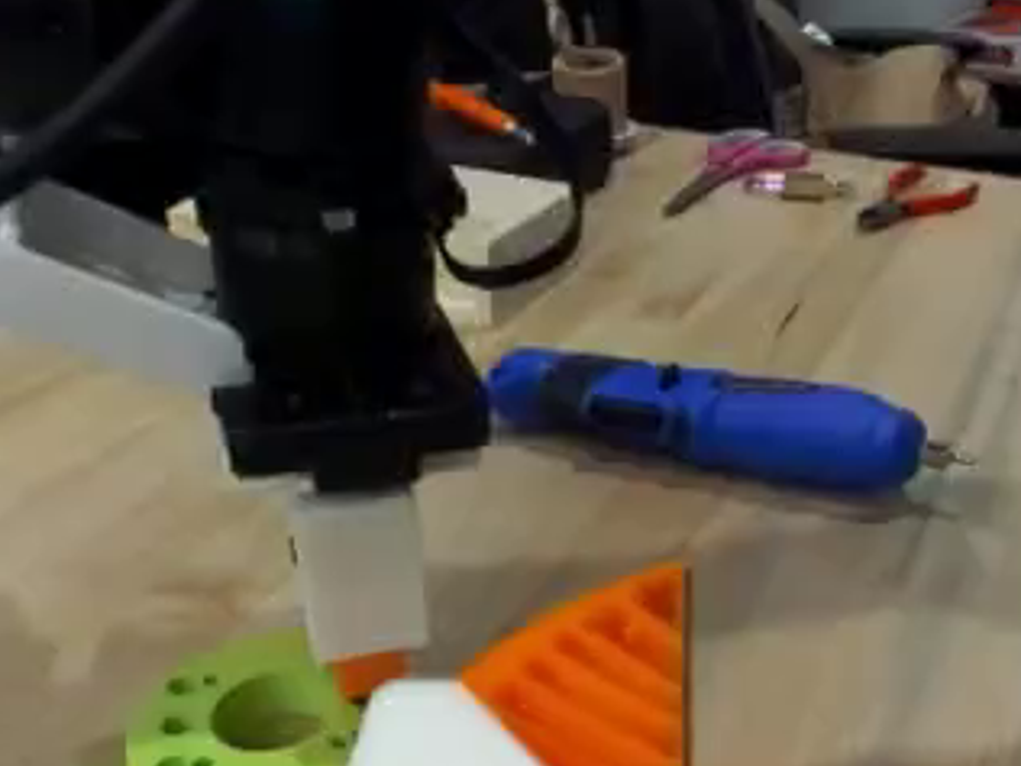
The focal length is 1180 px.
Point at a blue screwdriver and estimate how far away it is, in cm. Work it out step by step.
Location: (764, 428)
Edge pixels: (723, 470), (735, 377)
Size in the image = sqrt((735 - 723)^2 + (470 - 377)^2) = 94 px
Actual size ≈ 4.2 cm
Distance from the camera = focal length * actual size / size in the image = 1180 * 4.2 / 94 = 52.7 cm
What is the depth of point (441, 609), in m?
0.455
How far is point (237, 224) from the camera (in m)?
0.267
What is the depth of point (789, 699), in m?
0.418
